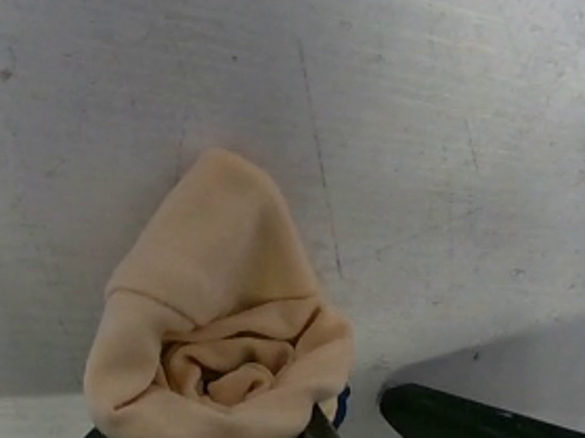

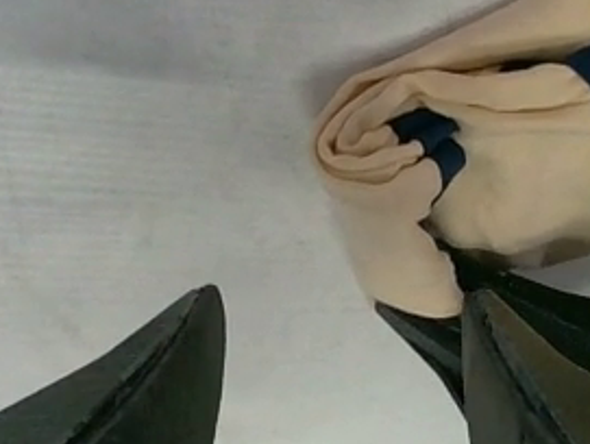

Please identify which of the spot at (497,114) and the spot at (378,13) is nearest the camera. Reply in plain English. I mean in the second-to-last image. Between the spot at (497,114) and the spot at (378,13), the one that comes first in depth is the spot at (378,13).
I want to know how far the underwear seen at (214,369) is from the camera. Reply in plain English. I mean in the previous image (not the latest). The underwear seen at (214,369) appears at a camera distance of 0.133 meters.
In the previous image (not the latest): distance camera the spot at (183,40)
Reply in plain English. The z-distance from the camera to the spot at (183,40) is 0.114 meters.
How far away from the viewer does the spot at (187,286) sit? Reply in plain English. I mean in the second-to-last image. Relative to the camera, the spot at (187,286) sits at a depth of 0.126 meters.
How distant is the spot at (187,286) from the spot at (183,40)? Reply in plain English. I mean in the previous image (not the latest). The real-world distance between the spot at (183,40) and the spot at (187,286) is approximately 0.036 meters.
